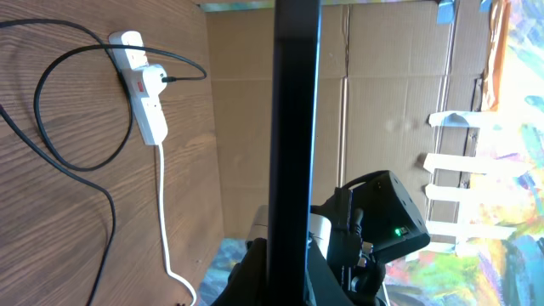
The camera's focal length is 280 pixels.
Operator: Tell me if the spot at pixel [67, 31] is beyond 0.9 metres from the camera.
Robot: No
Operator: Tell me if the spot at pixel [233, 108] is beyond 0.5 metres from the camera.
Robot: Yes
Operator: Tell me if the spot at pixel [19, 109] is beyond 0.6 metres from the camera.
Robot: No
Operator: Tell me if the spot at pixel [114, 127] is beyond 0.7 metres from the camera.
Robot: No
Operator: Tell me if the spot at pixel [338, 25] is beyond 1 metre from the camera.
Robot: No
